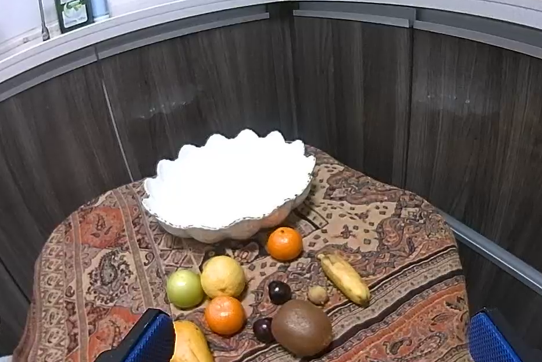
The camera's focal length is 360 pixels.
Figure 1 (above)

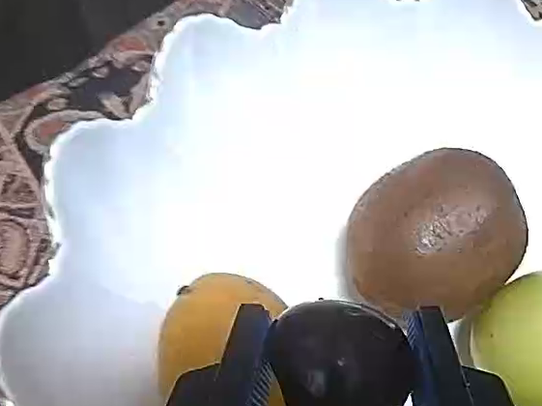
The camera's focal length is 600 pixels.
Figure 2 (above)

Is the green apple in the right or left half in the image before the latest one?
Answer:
left
